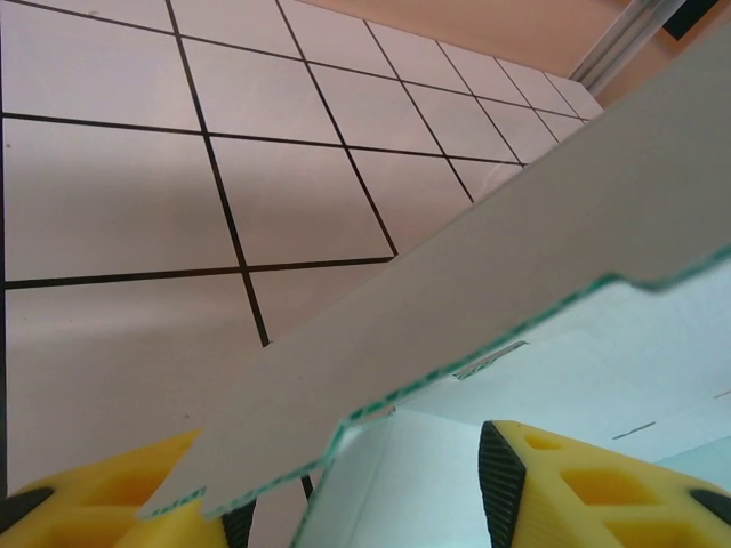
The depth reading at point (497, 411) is 5.8 in.
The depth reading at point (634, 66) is 26.6 in.
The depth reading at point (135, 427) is 6.7 in.
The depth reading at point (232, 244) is 9.3 in.
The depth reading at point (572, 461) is 2.8 in.
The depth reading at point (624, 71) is 27.0 in.
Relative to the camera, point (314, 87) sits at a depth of 14.0 in.
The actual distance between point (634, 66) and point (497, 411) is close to 29.0 in.
